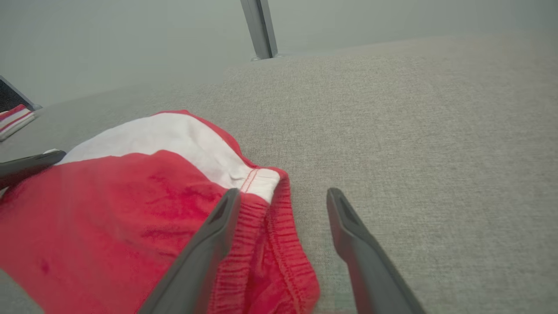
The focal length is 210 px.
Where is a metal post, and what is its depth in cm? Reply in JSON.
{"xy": [261, 28], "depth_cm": 57.8}
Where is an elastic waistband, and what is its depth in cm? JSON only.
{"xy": [266, 244], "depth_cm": 11.8}
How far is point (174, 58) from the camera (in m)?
0.66
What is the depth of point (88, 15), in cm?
57.5
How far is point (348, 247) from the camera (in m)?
0.08
